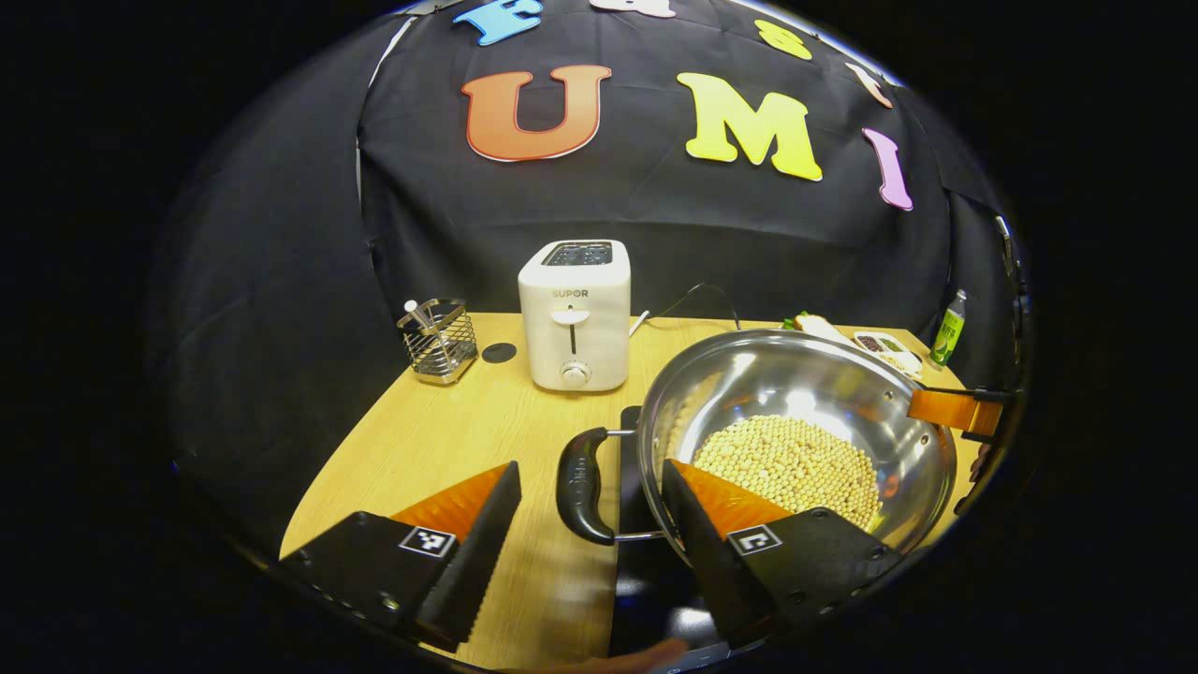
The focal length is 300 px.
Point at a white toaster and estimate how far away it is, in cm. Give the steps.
Pixel: (576, 277)
Edges: (522, 315), (630, 315)
Size in pixels = 630 − 522 = 108 px
Real size ≈ 11.0 cm
Distance from the camera = focal length × real size / size in pixels = 300 × 11.0 / 108 = 30.6 cm
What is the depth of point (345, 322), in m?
0.447
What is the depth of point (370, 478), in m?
0.195
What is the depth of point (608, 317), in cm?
29.4
